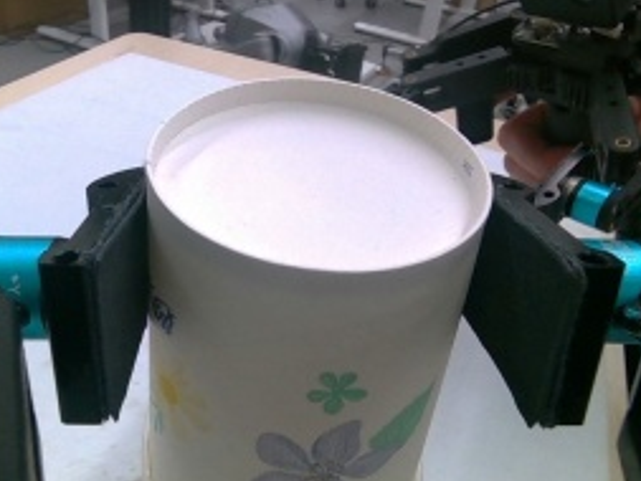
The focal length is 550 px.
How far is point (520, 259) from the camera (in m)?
0.083
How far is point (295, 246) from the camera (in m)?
0.083
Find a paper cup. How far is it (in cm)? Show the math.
Position in the image: (323, 188)
Edges: (155, 292), (464, 292)
Size in pixels = 464 - 155 = 309 px
True size: about 5.0 cm
Distance = focal length * true size / size in pixels = 550 * 5.0 / 309 = 8.9 cm
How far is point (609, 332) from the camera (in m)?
0.075
